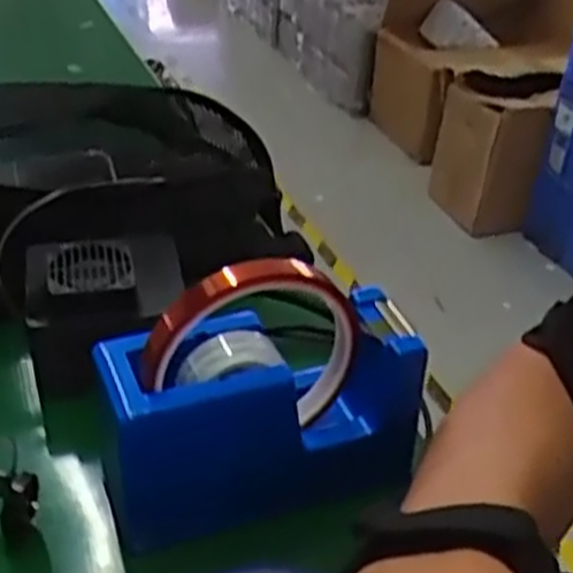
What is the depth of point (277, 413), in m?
0.335
